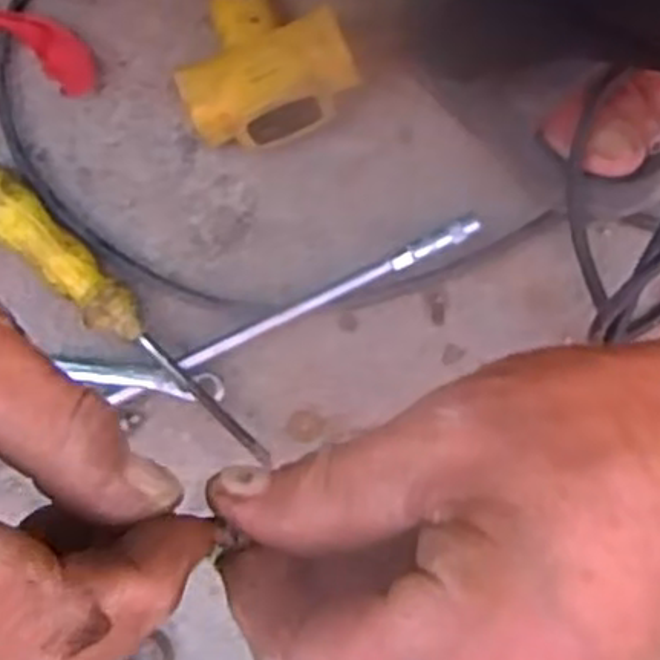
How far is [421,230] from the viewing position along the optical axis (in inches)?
19.77

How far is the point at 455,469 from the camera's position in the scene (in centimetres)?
21.3

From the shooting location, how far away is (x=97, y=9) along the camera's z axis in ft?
1.693

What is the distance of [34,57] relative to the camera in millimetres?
507

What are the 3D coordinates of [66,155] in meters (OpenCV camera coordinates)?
(-0.136, -0.090, 0.503)

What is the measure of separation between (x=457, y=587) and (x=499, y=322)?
31.0cm

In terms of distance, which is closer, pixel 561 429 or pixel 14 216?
pixel 561 429

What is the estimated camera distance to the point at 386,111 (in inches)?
20.25

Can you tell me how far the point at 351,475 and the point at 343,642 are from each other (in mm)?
38

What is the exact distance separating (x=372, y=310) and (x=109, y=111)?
17.3cm

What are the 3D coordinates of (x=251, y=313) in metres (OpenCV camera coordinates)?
(-0.039, -0.009, 0.488)

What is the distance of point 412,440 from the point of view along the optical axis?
0.221 meters

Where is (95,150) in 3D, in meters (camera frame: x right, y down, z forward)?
(-0.122, -0.093, 0.506)

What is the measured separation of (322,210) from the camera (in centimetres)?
50.5

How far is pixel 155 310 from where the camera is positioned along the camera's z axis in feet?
1.592

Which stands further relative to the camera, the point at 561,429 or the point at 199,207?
the point at 199,207

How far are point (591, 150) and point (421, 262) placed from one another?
0.096m

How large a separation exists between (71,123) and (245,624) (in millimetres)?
353

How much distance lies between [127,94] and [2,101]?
6.4 cm

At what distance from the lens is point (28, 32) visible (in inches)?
19.99

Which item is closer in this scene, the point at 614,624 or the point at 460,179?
the point at 614,624
